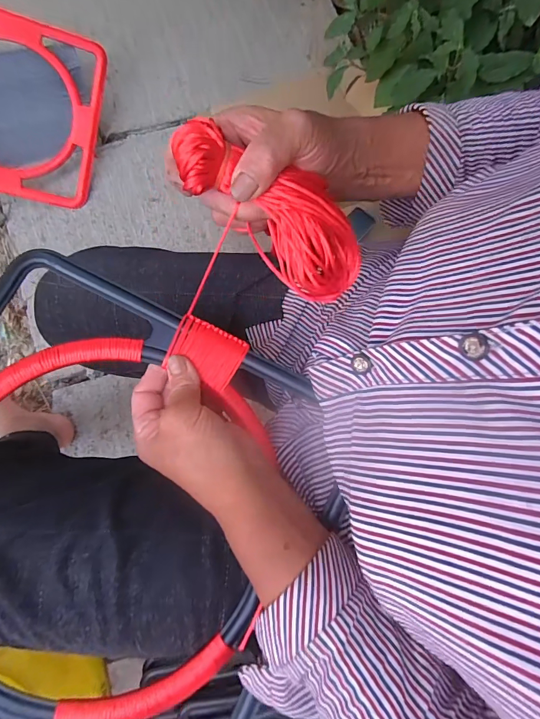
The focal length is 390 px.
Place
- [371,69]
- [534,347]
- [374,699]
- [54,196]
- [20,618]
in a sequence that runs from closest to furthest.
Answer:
[534,347] < [374,699] < [20,618] < [371,69] < [54,196]

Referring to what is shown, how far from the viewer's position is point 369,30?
58.6 cm

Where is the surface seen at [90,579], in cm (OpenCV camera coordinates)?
(-12.9, 15.4, 27.2)

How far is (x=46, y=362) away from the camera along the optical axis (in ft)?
0.94

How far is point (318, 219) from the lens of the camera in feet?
0.83

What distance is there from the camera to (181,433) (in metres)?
0.26

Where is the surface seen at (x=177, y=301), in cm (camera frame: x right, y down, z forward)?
(-9.5, -5.9, 37.3)

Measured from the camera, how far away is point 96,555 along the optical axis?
0.918 feet

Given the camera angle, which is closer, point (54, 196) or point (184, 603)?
point (184, 603)

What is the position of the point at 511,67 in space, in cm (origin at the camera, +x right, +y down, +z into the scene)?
(31.0, -38.2, 50.6)

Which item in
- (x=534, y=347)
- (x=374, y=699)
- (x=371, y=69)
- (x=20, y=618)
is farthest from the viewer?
(x=371, y=69)

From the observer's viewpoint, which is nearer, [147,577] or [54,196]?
[147,577]

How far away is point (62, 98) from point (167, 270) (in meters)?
0.64

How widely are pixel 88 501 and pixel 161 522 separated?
0.06 m

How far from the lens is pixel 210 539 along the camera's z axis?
30.7cm

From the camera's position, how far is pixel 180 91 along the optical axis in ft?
2.66

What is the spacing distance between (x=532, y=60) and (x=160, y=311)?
57.9cm

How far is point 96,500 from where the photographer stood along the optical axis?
0.992 feet

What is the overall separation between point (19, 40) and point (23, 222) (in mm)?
336

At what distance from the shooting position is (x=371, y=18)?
0.57 metres

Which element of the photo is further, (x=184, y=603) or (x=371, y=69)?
(x=371, y=69)

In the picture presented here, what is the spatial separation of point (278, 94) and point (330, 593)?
99.1cm

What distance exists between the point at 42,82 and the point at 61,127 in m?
0.08
